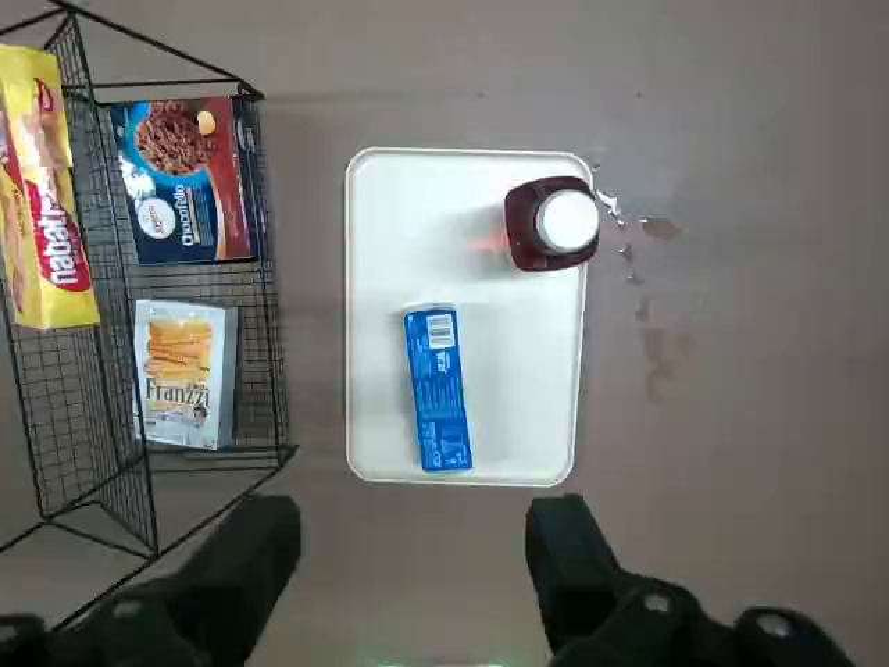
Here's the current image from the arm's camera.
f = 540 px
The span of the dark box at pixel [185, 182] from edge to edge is 11.9cm.
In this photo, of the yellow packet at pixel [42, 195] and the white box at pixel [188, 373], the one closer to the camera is the yellow packet.
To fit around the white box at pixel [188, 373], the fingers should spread 9.9cm.
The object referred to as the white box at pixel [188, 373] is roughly 15.8cm long.
